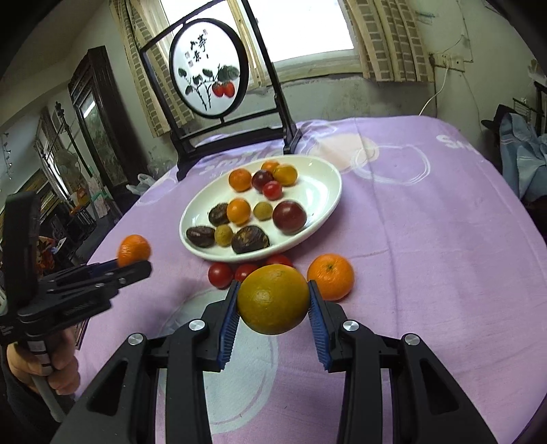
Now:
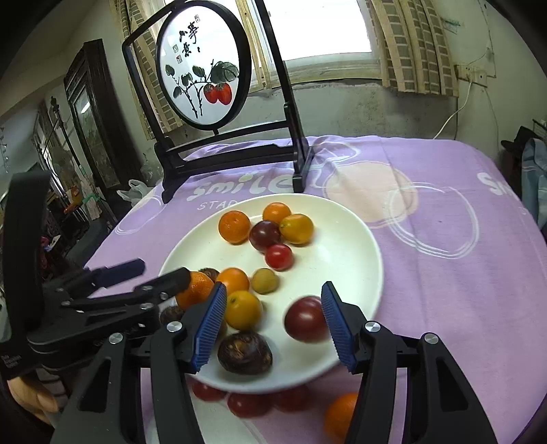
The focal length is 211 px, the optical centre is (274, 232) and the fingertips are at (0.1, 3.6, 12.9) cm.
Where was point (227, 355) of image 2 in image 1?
[236, 243]
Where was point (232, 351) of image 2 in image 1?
[240, 240]
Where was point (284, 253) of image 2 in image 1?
[275, 186]
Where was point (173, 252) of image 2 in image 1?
[191, 203]
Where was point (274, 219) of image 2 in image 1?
[269, 169]
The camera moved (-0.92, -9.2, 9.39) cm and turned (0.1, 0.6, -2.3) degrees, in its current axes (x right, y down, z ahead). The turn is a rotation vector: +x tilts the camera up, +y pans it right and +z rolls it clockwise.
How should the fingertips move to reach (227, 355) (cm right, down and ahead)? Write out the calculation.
In image 1: (236, 243)
Lens distortion: too large to triangulate
Estimated depth ≈ 14.7 cm
Right of the camera ≈ -3.8 cm
Down from the camera ≈ 10.0 cm
From the fingertips = (right, down, depth) - fingertips = (-3.8, 10.0, 14.7) - (0.1, 3.6, 12.9) = (-3.9, 6.4, 1.8) cm
Between the fingers? no
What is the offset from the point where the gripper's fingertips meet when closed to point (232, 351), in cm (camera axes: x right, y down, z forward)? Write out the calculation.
In image 1: (240, 240)
Lens distortion: too large to triangulate
Estimated depth ≈ 14.9 cm
Right of the camera ≈ -3.4 cm
Down from the camera ≈ 9.6 cm
From the fingertips = (right, down, depth) - fingertips = (-3.4, 9.6, 14.9) - (0.1, 3.6, 12.9) = (-3.5, 6.0, 2.0) cm
Between the fingers? no
